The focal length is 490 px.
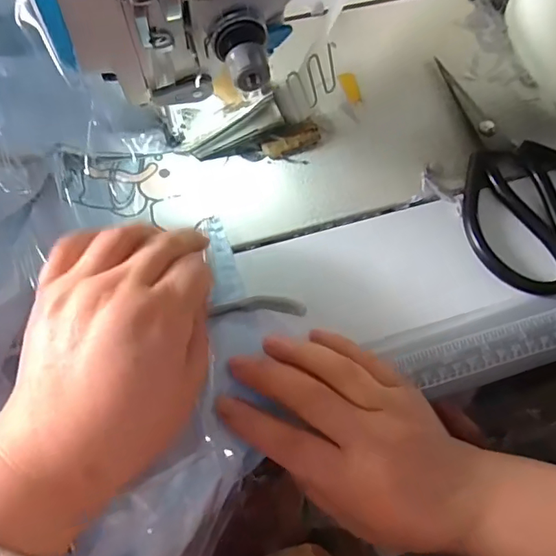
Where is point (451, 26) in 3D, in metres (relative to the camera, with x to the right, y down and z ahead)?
(0.135, -0.195, 0.380)

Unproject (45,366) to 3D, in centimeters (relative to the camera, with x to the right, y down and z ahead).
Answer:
(-9.8, 3.8, 20.8)

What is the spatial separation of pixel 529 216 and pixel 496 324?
0.254ft

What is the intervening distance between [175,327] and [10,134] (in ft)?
0.542

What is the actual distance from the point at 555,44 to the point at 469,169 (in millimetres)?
107

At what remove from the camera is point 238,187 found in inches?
12.86

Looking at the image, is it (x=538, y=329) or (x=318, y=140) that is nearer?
(x=538, y=329)

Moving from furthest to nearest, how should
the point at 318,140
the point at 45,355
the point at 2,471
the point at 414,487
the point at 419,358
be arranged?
the point at 318,140, the point at 419,358, the point at 414,487, the point at 45,355, the point at 2,471

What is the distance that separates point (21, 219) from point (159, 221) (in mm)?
77

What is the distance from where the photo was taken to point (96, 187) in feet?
1.003

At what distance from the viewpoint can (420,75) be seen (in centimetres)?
36.0

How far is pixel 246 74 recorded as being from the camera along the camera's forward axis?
0.202 metres

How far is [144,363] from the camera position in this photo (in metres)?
0.206

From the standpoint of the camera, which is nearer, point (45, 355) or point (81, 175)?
point (45, 355)

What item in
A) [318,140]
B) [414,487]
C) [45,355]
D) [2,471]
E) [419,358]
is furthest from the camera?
[318,140]

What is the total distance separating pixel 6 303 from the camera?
252mm

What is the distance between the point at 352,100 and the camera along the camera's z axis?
0.353 m

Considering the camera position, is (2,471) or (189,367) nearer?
(2,471)

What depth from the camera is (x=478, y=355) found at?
0.297m

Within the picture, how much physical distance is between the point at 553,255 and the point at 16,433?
1.020 feet

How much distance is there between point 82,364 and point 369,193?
0.693ft

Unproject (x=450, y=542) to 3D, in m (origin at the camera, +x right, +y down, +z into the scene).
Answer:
(0.090, 0.138, 0.257)

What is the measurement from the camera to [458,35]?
37.8cm
